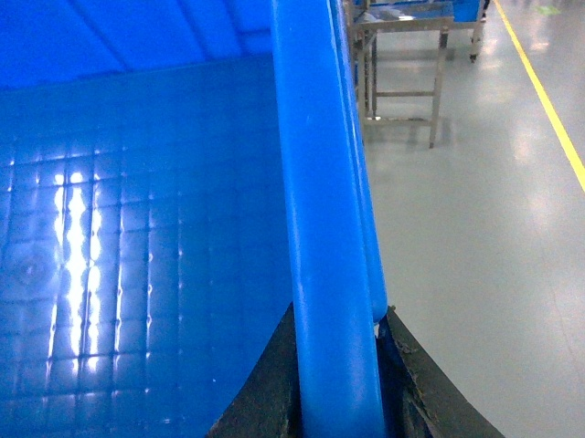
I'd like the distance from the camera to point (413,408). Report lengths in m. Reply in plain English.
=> Looking through the camera, point (413,408) is about 0.065 m away.
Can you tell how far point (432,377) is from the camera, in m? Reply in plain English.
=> The depth of point (432,377) is 0.069 m.
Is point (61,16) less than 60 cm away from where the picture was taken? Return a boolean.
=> True
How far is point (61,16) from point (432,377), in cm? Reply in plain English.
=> From point (61,16) to point (432,377) it is 30.4 cm.
